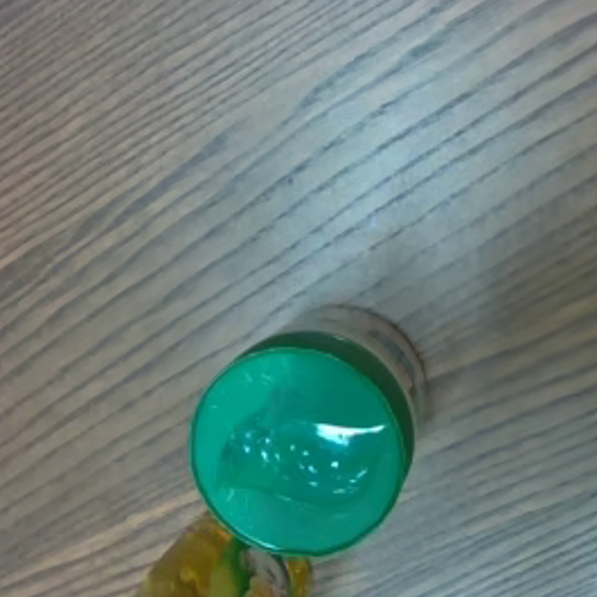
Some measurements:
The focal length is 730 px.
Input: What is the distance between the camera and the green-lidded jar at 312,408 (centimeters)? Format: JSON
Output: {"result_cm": 20.9}
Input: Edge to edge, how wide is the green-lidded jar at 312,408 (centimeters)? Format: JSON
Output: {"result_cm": 6.3}
